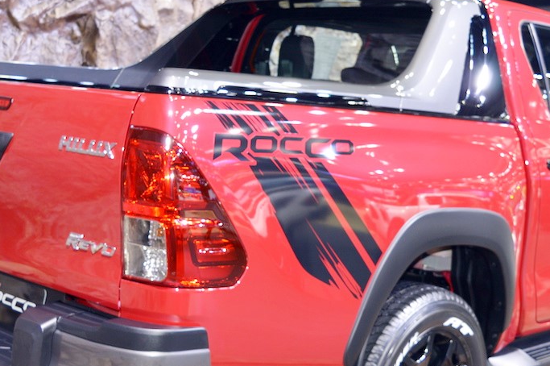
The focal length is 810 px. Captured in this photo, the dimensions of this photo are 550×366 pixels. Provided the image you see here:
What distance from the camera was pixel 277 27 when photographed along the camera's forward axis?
3.55 m

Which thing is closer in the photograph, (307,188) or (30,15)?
(307,188)

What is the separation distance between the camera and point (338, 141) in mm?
2231

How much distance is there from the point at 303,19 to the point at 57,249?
1663mm

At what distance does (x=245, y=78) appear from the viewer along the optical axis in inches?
84.9

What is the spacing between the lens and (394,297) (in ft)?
8.27

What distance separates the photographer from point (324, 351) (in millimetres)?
2242

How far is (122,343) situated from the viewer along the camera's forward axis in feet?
6.28

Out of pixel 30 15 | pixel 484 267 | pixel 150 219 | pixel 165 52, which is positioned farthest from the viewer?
pixel 30 15

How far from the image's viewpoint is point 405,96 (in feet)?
8.13

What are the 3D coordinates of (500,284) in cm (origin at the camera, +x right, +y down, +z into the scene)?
(80, 36, 283)

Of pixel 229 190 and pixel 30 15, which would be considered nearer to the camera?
pixel 229 190

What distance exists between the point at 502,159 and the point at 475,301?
572mm

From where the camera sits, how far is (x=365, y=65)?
3094 millimetres

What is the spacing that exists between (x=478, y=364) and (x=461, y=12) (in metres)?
1.23

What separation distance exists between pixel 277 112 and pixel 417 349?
0.99m

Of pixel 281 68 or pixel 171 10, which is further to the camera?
pixel 171 10

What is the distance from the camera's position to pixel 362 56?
124 inches

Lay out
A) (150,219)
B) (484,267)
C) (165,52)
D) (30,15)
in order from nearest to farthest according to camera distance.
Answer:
(150,219), (484,267), (165,52), (30,15)

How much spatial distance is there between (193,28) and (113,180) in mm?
1749

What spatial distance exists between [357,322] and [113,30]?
5.23 meters

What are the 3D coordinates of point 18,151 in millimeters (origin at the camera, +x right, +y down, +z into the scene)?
(-701, -84, 2240)

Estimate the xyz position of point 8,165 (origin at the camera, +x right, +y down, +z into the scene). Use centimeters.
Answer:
(-74, -5, 227)
